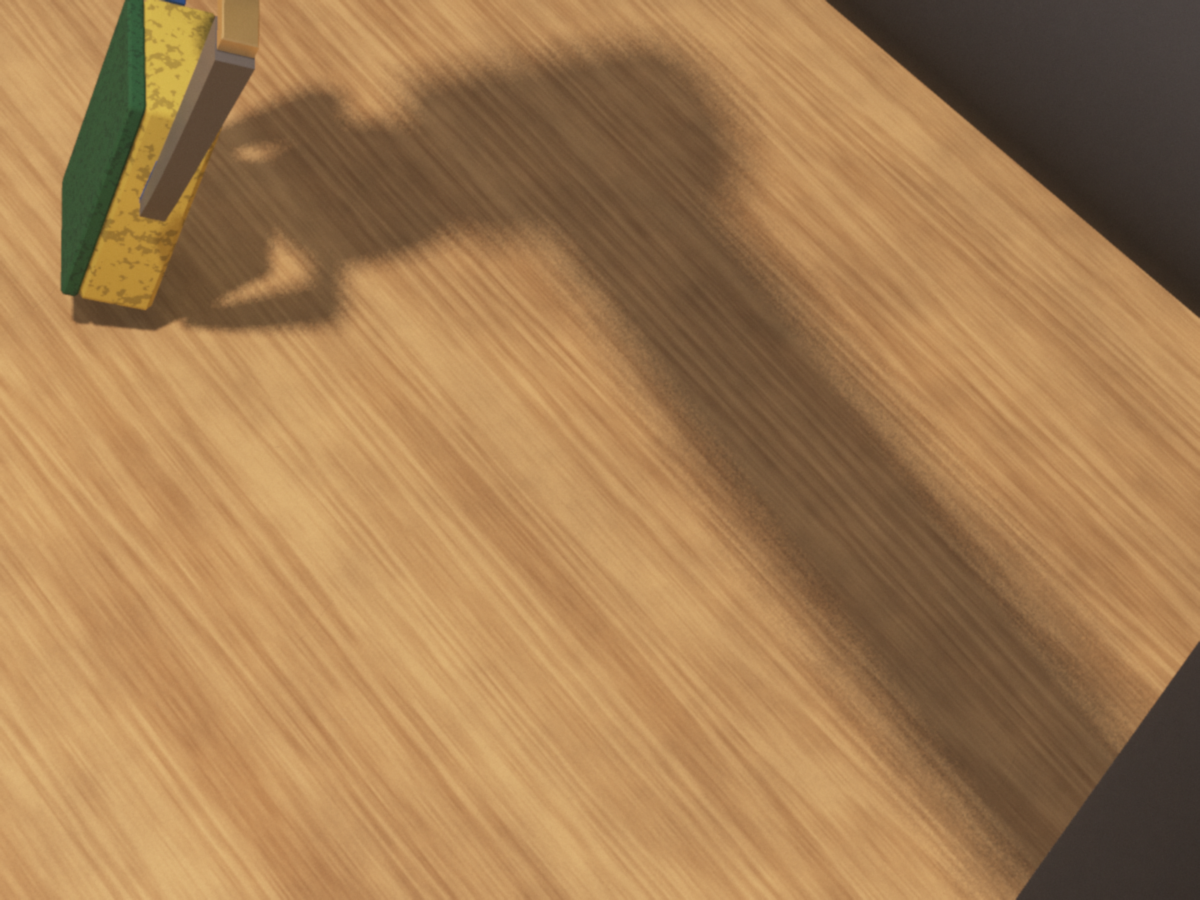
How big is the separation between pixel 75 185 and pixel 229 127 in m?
0.110

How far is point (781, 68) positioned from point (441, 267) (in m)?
0.208

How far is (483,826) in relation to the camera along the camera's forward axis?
832 millimetres

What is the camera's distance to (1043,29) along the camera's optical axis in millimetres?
418

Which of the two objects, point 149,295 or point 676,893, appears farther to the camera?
point 149,295

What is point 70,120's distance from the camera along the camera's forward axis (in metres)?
1.006

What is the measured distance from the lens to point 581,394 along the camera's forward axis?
0.966m

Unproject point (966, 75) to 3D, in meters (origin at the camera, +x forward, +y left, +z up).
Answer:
(0.441, -0.063, 0.064)

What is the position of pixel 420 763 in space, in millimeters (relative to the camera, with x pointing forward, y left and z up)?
(843, 58, -102)

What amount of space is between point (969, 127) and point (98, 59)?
0.370m

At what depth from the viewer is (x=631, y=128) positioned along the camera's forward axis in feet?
3.513

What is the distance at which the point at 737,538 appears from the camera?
3.068 ft

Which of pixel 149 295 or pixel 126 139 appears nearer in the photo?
pixel 126 139

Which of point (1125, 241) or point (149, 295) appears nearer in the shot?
point (1125, 241)

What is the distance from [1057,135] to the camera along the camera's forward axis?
0.418 m

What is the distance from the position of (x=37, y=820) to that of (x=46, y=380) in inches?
7.21

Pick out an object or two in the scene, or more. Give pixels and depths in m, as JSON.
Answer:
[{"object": "sponge", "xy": [128, 155], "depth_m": 0.872}]

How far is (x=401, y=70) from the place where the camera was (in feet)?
3.494
